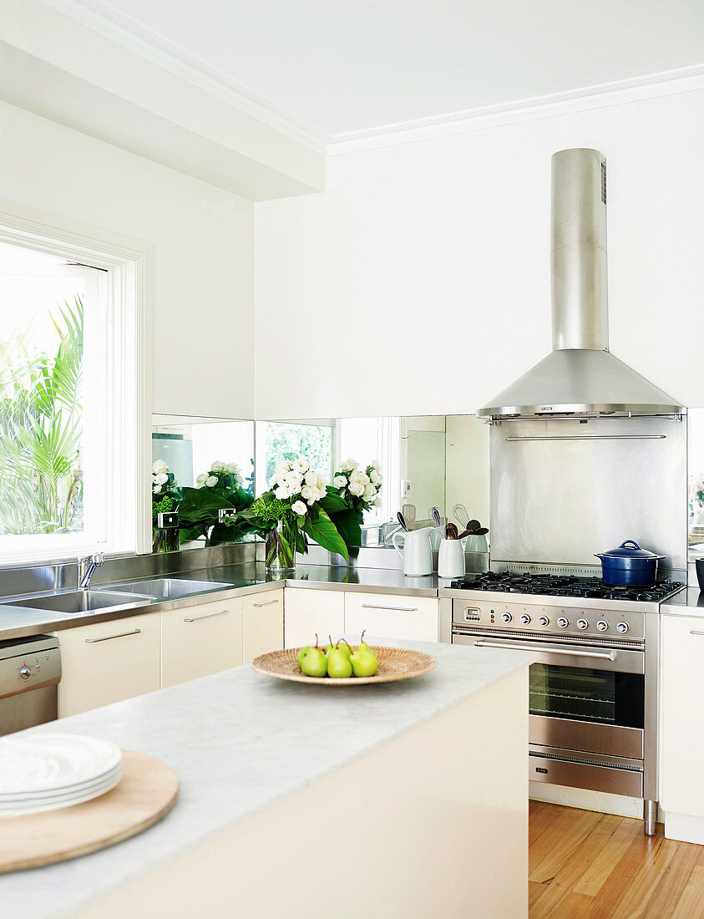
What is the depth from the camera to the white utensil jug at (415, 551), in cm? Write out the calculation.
Edges: (414, 530), (414, 576)
Real size across the view ≈ 21.0 cm
Size in the image = 576 - 530 = 46 px
Focal length ≈ 860 px
Depth = focal length · real size / size in the image = 860 · 21.0 / 46 = 392.6 cm
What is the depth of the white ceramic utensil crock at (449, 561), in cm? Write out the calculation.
Edges: (451, 539), (451, 578)
Real size across the view ≈ 17.6 cm
Size in the image = 578 - 539 = 39 px
Depth = focal length · real size / size in the image = 860 · 17.6 / 39 = 388.1 cm
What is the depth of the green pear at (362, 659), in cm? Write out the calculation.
Edges: (364, 642), (364, 677)
Real size across the view ≈ 7.2 cm
Size in the image = 677 - 642 = 35 px
Depth = focal length · real size / size in the image = 860 · 7.2 / 35 = 176.9 cm
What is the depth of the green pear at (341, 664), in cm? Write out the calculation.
Edges: (338, 648), (338, 678)
Real size across the view ≈ 6.2 cm
Size in the image = 678 - 648 = 30 px
Depth = focal length · real size / size in the image = 860 · 6.2 / 30 = 177.7 cm
